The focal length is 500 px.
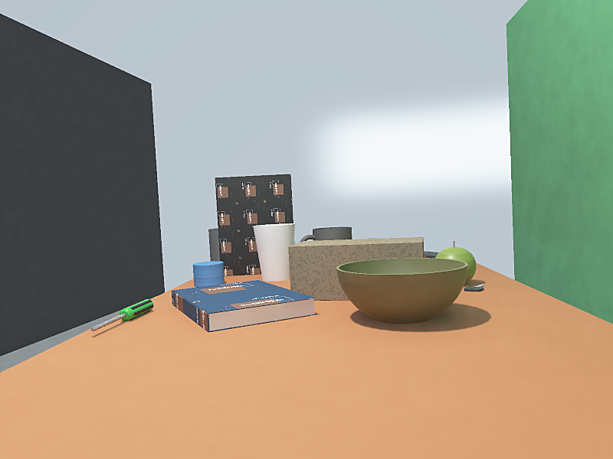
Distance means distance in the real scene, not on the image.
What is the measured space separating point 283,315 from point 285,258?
0.337 meters

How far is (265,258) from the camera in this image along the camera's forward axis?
0.954 meters

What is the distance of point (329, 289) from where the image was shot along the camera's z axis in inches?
28.87

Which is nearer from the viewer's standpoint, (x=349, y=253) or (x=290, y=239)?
(x=349, y=253)

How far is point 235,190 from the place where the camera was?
1057 mm

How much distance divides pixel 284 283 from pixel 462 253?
1.065 ft

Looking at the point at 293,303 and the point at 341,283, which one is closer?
the point at 341,283

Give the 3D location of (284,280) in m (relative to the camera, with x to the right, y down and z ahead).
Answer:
(-0.042, 0.099, 0.961)

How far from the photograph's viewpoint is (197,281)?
93.0cm

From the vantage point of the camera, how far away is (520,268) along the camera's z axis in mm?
1157

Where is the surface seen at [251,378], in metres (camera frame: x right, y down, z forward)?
(-0.046, 0.125, 0.415)

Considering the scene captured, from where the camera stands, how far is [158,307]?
74.6cm

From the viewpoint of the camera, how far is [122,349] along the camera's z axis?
526mm

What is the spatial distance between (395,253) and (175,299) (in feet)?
1.097

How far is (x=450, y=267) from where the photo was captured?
24.84 inches

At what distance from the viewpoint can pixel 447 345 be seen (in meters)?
0.479

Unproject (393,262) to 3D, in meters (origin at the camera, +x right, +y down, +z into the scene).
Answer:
(0.119, 0.045, 0.677)

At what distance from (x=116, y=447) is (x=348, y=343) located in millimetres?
257

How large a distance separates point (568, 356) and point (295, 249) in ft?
1.331

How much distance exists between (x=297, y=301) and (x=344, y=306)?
8.6cm

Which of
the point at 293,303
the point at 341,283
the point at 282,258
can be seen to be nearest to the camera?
the point at 341,283

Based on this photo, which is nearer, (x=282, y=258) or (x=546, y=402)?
(x=546, y=402)

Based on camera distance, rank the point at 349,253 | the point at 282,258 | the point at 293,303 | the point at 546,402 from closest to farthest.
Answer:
1. the point at 546,402
2. the point at 293,303
3. the point at 349,253
4. the point at 282,258
